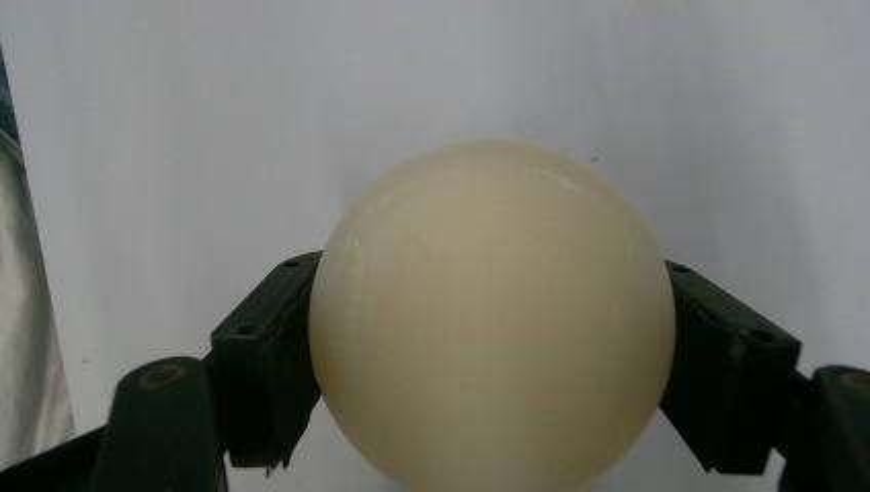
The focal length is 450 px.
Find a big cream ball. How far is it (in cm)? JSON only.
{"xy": [491, 322], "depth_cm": 6.8}
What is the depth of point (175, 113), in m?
0.132
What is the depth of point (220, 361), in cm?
6.3
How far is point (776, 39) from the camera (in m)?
0.124
